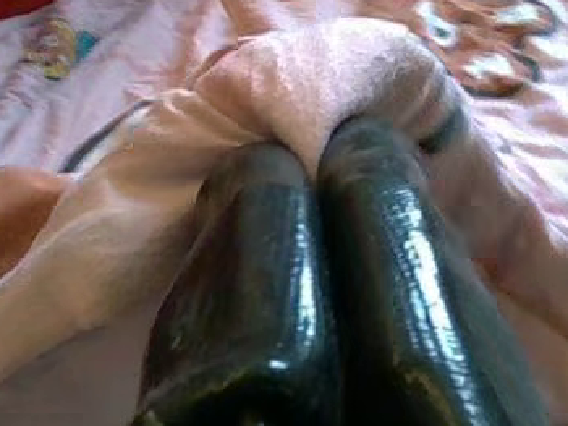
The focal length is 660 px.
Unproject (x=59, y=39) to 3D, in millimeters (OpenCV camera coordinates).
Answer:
(-212, -162, 599)

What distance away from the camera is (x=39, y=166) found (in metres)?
0.48

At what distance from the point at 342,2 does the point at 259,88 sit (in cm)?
59.5

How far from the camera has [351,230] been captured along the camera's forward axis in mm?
65

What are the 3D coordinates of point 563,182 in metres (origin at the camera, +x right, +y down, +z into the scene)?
(0.192, -0.021, 0.446)

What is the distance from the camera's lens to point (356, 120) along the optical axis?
0.09 m

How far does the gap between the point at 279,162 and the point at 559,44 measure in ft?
1.91

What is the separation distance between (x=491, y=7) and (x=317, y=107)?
61.0cm

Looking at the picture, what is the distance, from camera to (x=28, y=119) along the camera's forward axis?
517 millimetres

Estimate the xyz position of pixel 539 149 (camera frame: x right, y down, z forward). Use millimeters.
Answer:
(187, -47, 475)

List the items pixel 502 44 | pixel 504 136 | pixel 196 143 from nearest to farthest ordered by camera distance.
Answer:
pixel 196 143 → pixel 504 136 → pixel 502 44

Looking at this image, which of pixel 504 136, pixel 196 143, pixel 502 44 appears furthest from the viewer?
pixel 502 44

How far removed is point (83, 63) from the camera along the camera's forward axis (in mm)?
584

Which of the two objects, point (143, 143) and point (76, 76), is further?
point (76, 76)

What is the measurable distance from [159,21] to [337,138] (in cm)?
59.4

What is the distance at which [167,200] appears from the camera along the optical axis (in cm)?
10.2

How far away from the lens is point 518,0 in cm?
64.0

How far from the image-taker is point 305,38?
0.11m

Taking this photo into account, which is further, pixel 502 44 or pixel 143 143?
pixel 502 44

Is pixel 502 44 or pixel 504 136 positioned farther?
pixel 502 44

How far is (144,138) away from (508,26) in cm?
57.8

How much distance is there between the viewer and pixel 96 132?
0.52m

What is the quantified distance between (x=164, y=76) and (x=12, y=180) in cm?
24.8
